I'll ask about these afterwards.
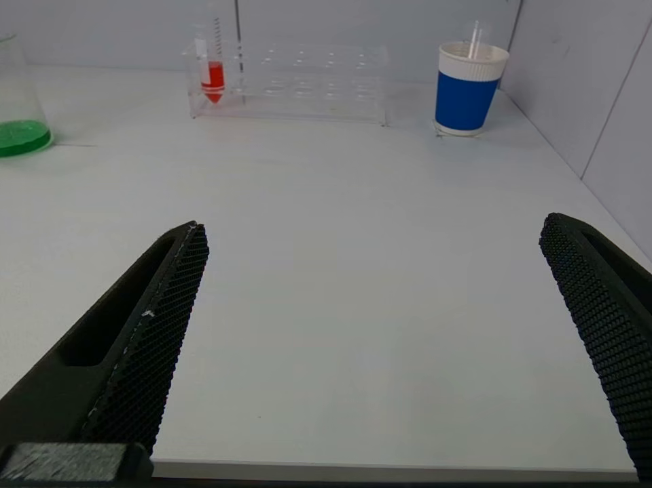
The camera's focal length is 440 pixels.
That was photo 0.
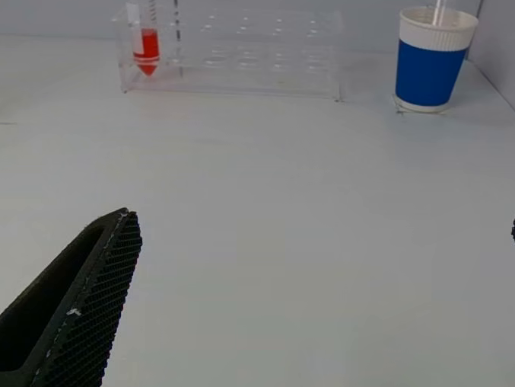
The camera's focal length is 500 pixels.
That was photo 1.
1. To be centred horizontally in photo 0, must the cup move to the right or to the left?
left
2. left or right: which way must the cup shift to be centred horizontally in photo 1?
left
